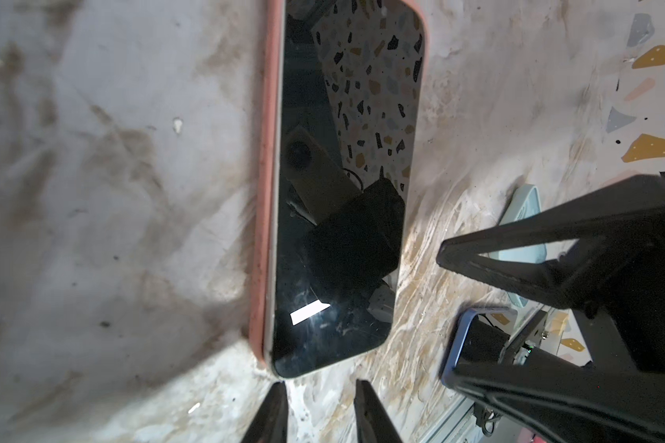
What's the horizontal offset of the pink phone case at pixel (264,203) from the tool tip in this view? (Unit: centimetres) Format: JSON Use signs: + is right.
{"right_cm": -2.0}
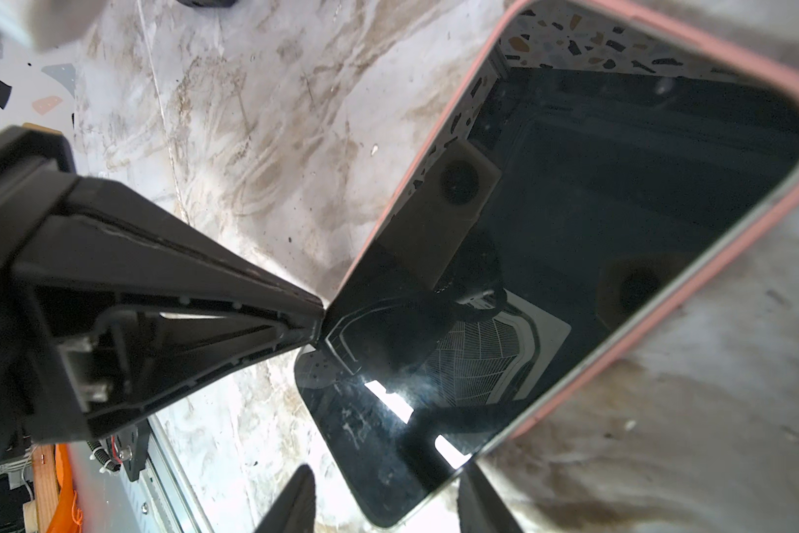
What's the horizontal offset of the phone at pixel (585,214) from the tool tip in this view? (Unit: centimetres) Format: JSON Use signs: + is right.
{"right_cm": 5.1}
